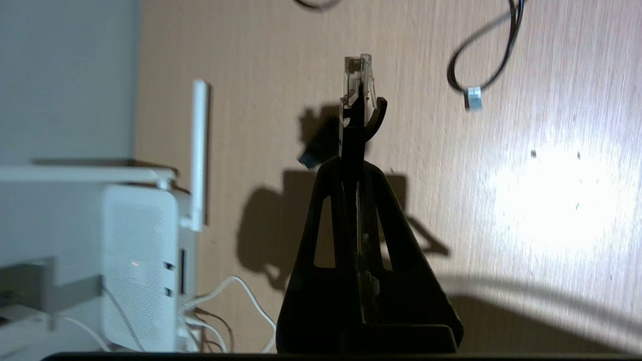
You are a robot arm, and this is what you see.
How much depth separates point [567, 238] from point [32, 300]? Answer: About 94 millimeters
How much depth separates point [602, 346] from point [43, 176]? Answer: About 64 millimeters
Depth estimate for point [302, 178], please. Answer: About 351 millimeters
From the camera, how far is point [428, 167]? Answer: About 303 millimeters
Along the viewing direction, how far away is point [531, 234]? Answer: About 272 millimeters
